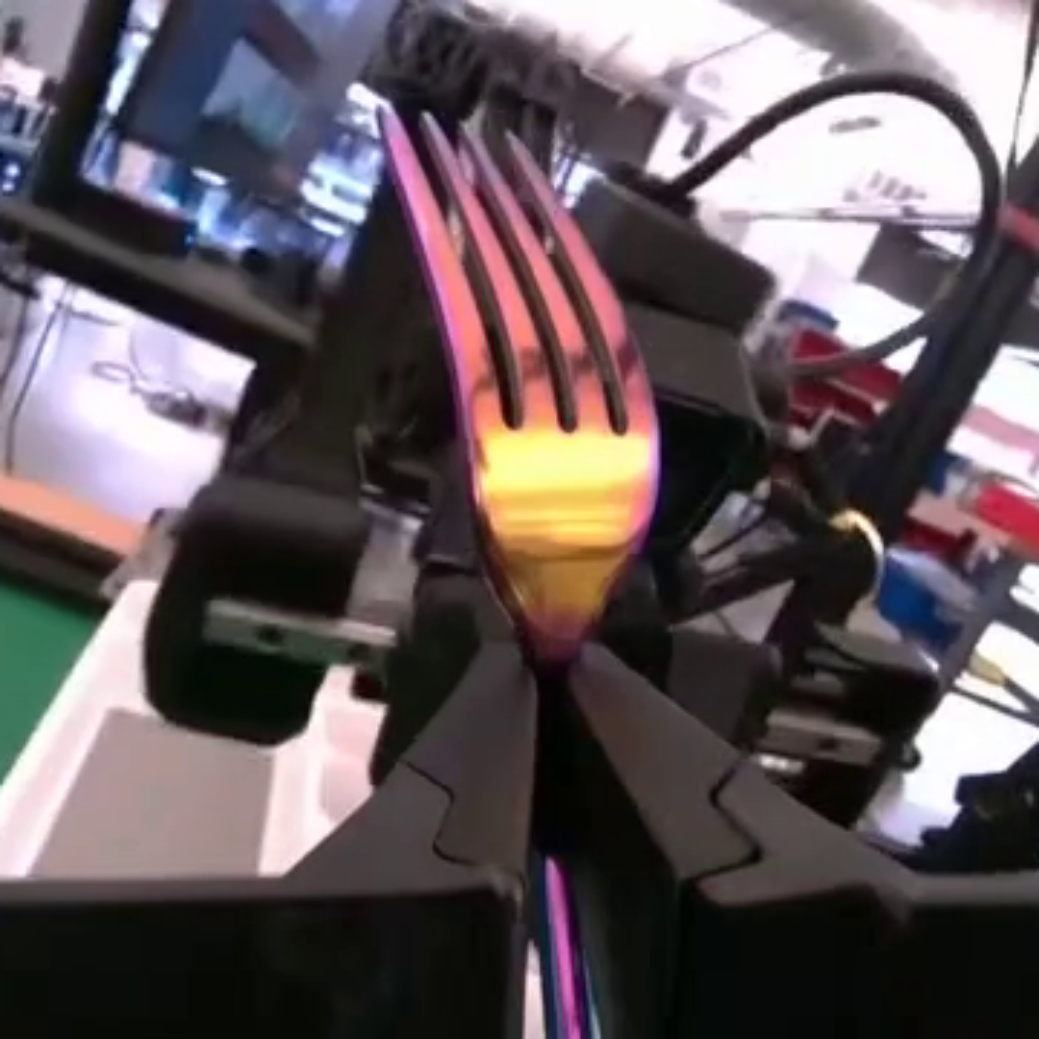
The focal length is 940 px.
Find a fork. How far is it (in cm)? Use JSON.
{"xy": [552, 388], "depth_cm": 10.1}
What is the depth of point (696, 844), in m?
0.063
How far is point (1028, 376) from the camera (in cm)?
456.4
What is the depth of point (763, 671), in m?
0.218
